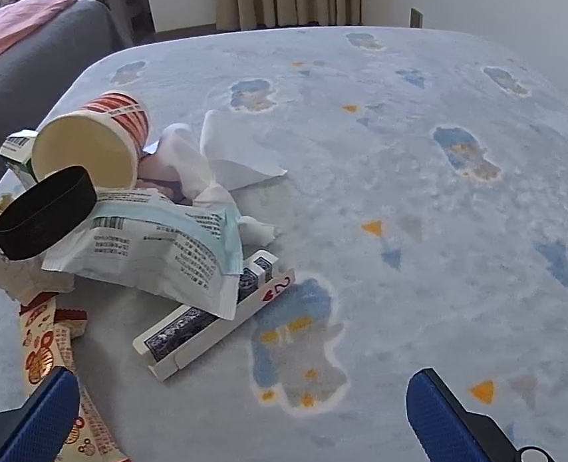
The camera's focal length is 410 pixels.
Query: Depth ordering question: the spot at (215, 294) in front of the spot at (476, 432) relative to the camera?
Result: No.
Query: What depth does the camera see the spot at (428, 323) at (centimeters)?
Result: 22.3
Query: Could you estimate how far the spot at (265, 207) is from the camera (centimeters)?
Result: 29.9
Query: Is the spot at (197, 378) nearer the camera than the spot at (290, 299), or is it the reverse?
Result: spot at (197, 378)
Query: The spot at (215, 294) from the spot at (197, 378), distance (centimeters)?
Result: 4.6
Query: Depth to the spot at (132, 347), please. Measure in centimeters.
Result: 21.7
